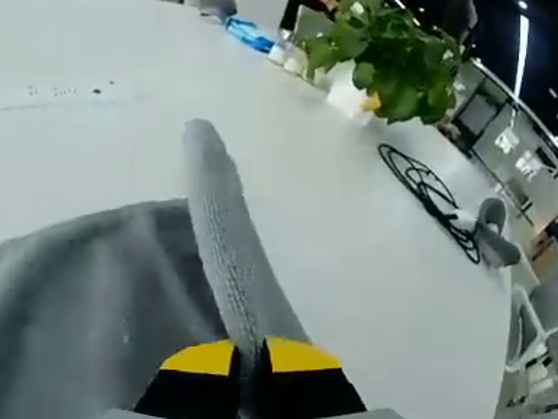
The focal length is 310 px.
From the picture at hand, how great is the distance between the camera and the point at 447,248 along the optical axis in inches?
18.44

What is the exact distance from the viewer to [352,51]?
52.5 cm

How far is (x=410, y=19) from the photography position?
18.57 inches

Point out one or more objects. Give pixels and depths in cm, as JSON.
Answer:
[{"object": "potted green plant", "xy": [396, 58], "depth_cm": 51.6}, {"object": "power strip", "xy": [12, 99], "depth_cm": 20.8}, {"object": "grey towel", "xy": [55, 312], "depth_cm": 13.3}]

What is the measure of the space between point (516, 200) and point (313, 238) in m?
6.193

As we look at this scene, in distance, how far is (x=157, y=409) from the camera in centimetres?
6.1

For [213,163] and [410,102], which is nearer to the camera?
[213,163]

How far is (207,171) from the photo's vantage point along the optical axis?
158 mm

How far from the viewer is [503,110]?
14.780ft

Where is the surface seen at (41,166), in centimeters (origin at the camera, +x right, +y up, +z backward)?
(-18.8, 3.3, -18.9)

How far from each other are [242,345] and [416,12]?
5984mm

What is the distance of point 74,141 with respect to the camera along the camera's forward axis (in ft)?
0.735

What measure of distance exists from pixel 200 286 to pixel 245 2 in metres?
3.220

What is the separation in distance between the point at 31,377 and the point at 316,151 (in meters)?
0.428

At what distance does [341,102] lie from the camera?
0.661 meters

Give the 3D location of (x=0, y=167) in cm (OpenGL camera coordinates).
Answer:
(-21.6, 3.1, -16.4)

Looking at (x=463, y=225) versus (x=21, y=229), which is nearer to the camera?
(x=21, y=229)

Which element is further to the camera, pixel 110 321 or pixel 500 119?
pixel 500 119
